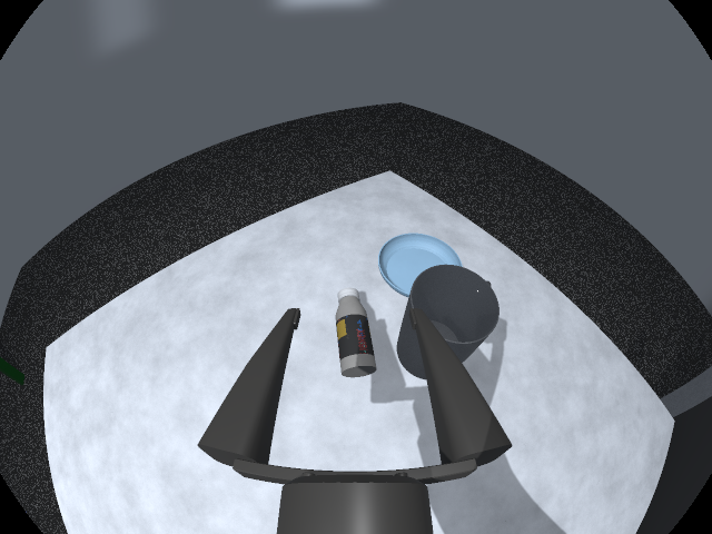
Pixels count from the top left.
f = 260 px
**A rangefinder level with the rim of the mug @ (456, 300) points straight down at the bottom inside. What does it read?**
11.4 cm

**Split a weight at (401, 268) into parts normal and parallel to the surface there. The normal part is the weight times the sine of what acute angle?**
90°

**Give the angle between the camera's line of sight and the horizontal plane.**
48°

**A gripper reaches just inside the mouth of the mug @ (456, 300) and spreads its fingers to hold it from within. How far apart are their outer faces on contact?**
9.3 cm

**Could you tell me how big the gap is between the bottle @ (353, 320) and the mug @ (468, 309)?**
3.2 cm

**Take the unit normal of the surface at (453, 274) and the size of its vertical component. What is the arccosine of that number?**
90°

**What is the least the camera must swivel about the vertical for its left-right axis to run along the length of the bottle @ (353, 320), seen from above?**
83°

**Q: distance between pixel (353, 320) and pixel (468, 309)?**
14.5 cm

